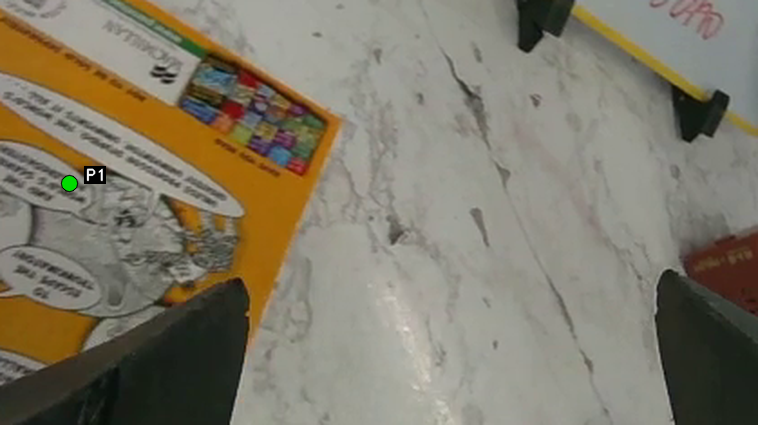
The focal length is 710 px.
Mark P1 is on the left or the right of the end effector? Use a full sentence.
To bring the tool in line with mark P1, nudge it left.

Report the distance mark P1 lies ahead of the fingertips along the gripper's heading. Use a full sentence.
The fingertips would draw even with mark P1 after a forward move of 66 mm.

